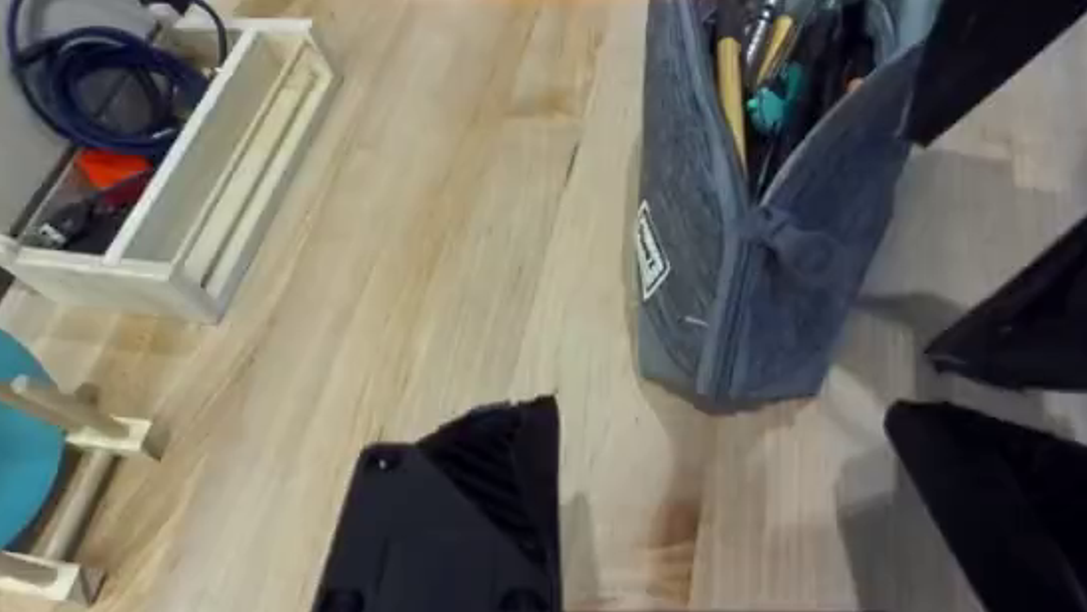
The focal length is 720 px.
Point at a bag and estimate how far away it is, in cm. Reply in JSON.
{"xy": [750, 265], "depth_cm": 24.6}
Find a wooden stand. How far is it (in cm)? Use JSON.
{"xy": [38, 573], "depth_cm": 30.1}
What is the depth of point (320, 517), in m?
0.315
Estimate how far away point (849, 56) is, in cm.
34.7
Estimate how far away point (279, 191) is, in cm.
41.0
